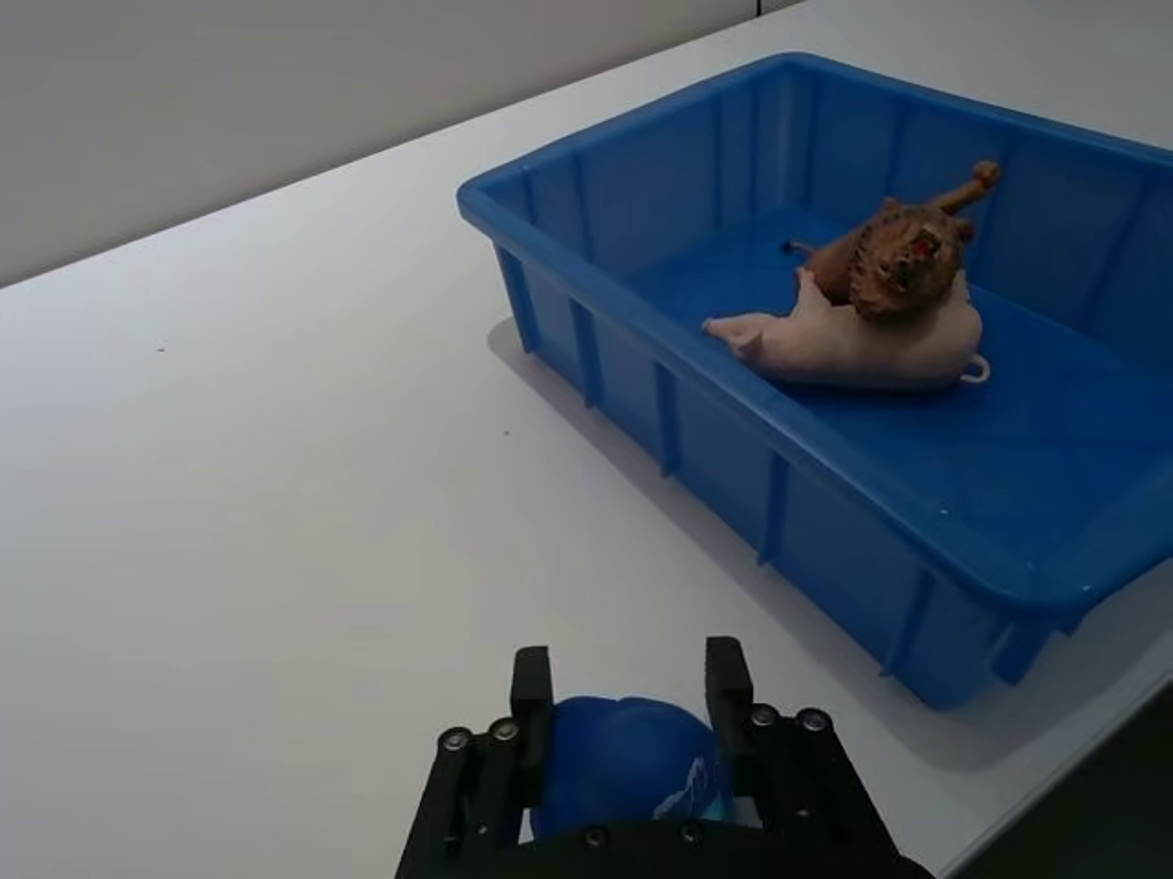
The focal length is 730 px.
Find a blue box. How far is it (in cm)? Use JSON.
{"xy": [930, 530], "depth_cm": 13.9}
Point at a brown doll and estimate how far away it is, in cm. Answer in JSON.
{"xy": [893, 266], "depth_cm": 22.0}
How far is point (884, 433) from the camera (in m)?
0.240
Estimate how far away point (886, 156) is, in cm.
29.9
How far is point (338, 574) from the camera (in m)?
0.235
